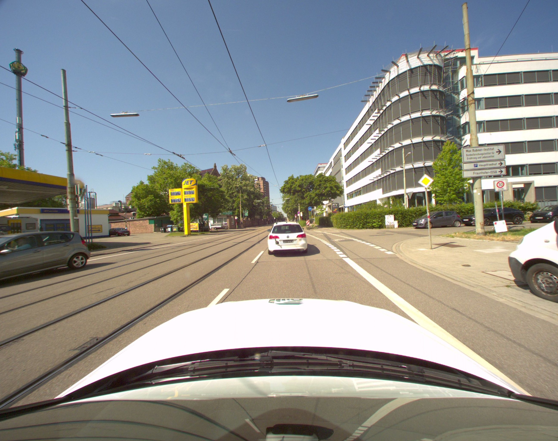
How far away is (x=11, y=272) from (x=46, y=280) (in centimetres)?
88

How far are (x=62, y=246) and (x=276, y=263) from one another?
8.17 m

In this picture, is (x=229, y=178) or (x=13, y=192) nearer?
(x=13, y=192)

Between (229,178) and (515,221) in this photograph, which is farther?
(229,178)

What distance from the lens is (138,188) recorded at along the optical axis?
45711mm

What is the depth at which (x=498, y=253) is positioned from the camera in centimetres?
446

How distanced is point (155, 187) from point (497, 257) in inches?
2154

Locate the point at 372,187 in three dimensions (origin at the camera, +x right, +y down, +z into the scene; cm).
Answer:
(1542, -541, 3594)

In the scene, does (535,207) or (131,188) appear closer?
(535,207)

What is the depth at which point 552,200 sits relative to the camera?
344 centimetres

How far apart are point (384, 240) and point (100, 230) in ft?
134

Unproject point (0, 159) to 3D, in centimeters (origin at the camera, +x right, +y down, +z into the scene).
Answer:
(-5340, -1112, 3943)

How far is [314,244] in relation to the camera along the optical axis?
12.2m

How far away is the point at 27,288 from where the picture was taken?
19.6ft

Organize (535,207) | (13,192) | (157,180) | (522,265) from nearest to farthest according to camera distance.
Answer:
(535,207) → (522,265) → (13,192) → (157,180)

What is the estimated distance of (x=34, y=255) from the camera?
7.03 m

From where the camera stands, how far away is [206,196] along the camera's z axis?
4042 cm

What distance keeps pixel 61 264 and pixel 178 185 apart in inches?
2004

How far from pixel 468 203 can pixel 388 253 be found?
23451mm

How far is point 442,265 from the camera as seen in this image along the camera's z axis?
6.07m

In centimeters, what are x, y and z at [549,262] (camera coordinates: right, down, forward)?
(447, 72, 349)

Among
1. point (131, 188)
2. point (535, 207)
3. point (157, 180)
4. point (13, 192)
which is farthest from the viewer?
point (157, 180)

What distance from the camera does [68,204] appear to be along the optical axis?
44.3ft
